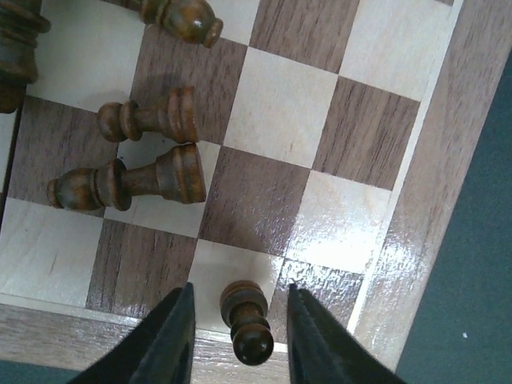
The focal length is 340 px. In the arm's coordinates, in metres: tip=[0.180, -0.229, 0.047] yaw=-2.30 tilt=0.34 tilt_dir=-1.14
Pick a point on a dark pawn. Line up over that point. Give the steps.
Dark pawn: pixel (243, 303)
Going straight down, the gripper lands at: (241, 301)
Error right in the image ~ 0.001 m
Error up in the image ~ -0.003 m
Image right, in the arm's axes = (cos(yaw), sin(yaw)) = (cos(-2.30), sin(-2.30)) = (-0.666, -0.746)
Image up, in the arm's axes = (-sin(yaw), cos(yaw)) = (0.746, -0.666)
Move = error right * image right + error up * image up = 0.001 * (-0.666, -0.746) + (-0.003) * (0.746, -0.666) = (-0.003, 0.001) m
New position = tip + move = (0.180, -0.229) + (-0.003, 0.001) = (0.177, -0.228) m
Length of the move = sqrt((-0.003)**2 + 0.001**2) = 0.003 m
Lined up already (within 0.02 m)? 0.003 < 0.02, so yes
